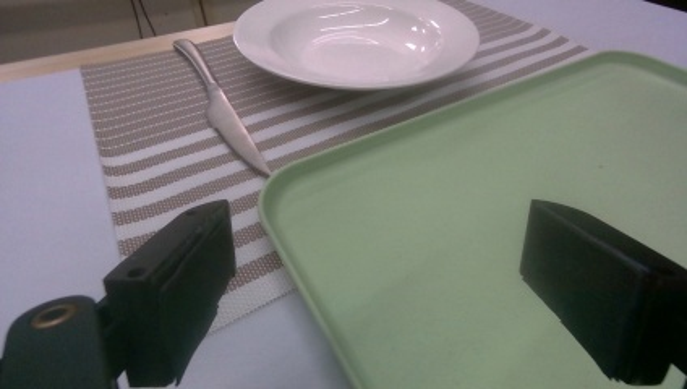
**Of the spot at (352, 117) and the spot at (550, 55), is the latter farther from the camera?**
yes

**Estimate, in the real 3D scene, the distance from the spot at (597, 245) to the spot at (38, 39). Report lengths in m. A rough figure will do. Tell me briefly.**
roughly 1.51 m

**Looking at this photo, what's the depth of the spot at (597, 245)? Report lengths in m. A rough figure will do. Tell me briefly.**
Around 0.07 m.

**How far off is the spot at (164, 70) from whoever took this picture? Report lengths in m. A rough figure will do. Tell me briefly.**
It's 0.32 m away.

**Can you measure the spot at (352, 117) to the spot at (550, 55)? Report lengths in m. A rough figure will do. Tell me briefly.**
It's about 0.23 m.

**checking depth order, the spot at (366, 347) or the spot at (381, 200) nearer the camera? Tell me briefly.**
The spot at (366, 347).

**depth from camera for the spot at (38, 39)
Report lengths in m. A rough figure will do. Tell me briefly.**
That's 1.09 m.

